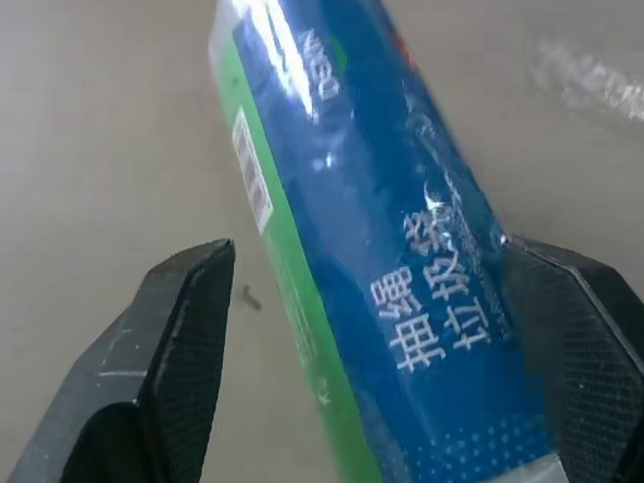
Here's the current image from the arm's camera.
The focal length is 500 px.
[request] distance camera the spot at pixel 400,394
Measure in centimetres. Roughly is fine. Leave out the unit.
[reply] 9
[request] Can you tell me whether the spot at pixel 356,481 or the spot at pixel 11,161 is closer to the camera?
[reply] spot at pixel 356,481
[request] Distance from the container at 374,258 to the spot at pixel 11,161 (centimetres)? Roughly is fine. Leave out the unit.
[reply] 11
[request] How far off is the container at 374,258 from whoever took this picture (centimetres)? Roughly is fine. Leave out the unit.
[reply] 10
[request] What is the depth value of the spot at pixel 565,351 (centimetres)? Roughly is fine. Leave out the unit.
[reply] 8
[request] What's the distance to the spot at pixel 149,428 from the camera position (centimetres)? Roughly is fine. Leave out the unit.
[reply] 6
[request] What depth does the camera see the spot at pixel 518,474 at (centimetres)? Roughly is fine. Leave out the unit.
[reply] 8
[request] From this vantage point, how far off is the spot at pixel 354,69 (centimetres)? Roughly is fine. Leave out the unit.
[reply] 12
